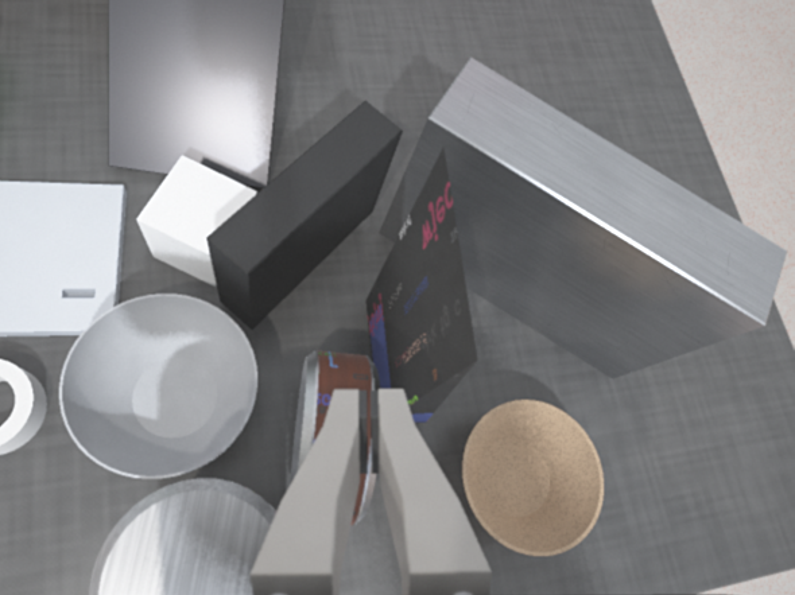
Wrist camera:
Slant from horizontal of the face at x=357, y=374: 36°
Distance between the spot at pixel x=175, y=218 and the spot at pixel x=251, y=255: 7.1 centimeters
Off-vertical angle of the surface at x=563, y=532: 32°
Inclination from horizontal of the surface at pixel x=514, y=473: 0°
